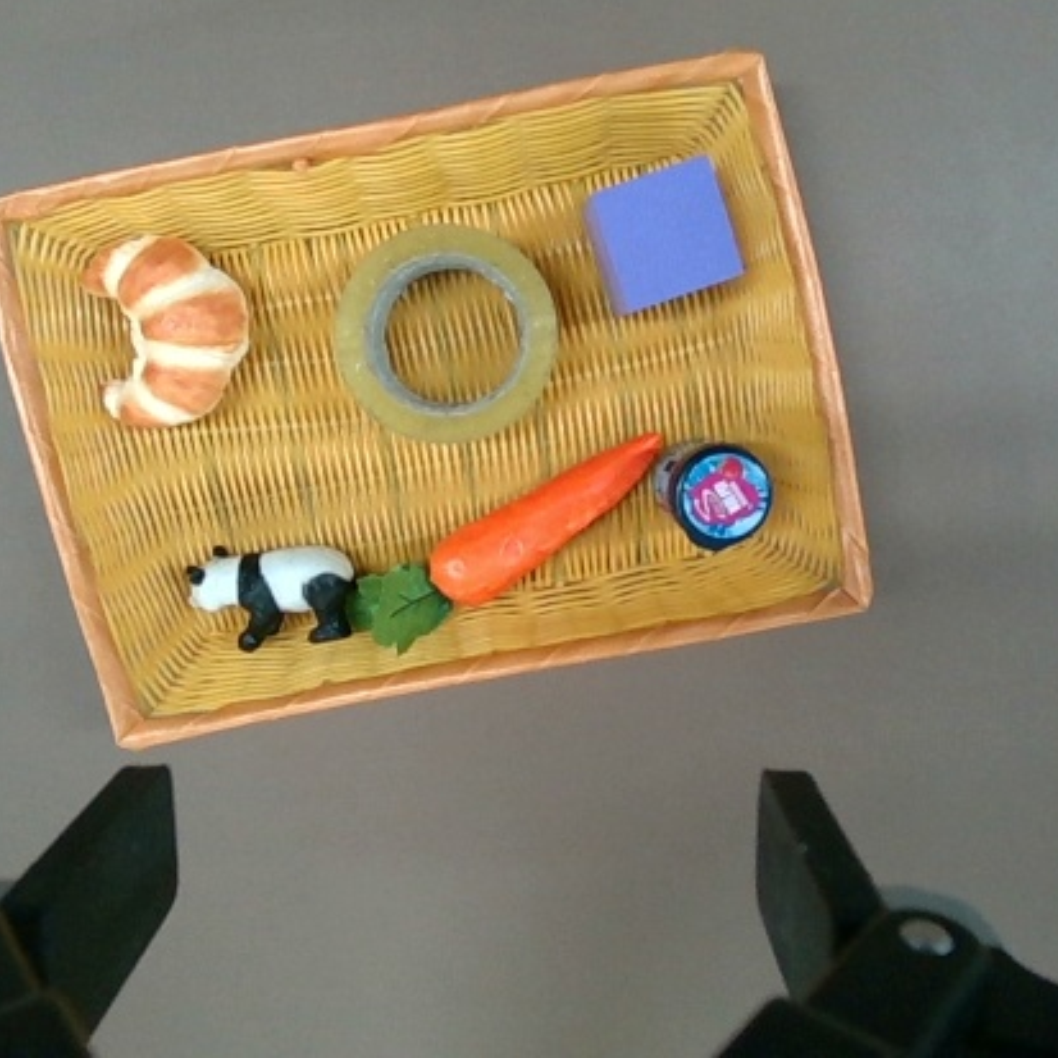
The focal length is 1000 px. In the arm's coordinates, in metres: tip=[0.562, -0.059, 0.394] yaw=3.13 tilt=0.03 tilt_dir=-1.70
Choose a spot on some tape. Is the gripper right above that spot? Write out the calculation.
Tape: at (526, 352)
Where the gripper would land: (507, 533)
Offset right in the image ≈ 0.012 m
Offset up in the image ≈ 0.093 m
Image right, in the arm's axes = (cos(yaw), sin(yaw)) = (cos(3.13), sin(3.13)) = (-1.000, 0.012)
Image up, in the arm's axes = (-sin(yaw), cos(yaw)) = (-0.012, -1.000)
Move = offset right * image right + offset up * image up = 0.012 * (-1.000, 0.012) + 0.093 * (-0.012, -1.000) = (-0.013, -0.093) m
New position = tip + move = (0.562, -0.059) + (-0.013, -0.093) = (0.549, -0.152) m
Length of the move = sqrt((-0.013)^2 + (-0.093)^2) = 0.094 m
Lined up (within 0.02 m)? 0.094 >= 0.02, so no
